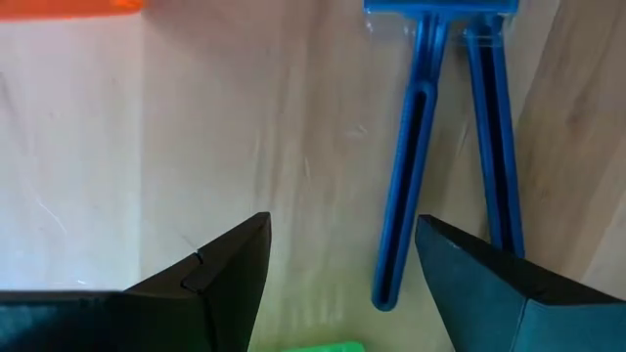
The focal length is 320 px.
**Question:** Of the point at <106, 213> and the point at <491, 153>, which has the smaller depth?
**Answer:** The point at <491, 153> is the nearer one.

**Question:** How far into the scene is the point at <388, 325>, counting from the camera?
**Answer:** That's 13.1 centimeters.

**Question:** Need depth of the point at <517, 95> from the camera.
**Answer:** Approximately 10.3 centimeters.

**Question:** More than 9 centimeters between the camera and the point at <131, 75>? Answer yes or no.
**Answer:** Yes

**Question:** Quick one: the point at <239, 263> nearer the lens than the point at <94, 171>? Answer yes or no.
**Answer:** Yes

